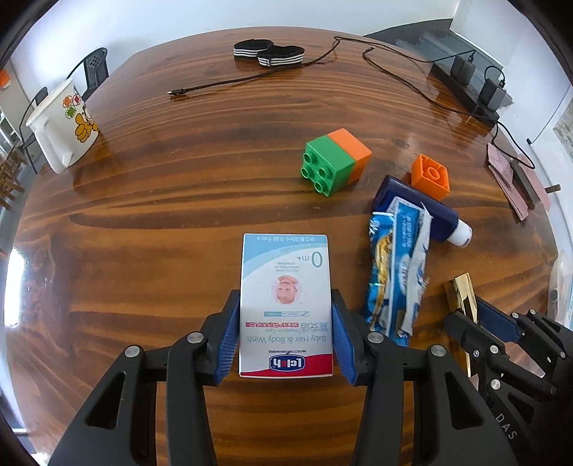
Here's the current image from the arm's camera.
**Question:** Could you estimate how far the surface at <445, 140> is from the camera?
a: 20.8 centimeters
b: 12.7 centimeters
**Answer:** a

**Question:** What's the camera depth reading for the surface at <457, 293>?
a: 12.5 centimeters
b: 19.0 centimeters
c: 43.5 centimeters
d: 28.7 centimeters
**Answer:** a

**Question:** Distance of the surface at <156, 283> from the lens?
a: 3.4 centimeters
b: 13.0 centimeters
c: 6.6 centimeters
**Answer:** b

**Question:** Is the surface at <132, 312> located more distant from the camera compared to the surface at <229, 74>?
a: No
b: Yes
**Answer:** a

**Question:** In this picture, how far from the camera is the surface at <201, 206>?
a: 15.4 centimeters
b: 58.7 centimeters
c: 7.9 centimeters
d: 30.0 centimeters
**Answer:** a

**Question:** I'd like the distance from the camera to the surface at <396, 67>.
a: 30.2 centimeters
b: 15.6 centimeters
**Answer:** a

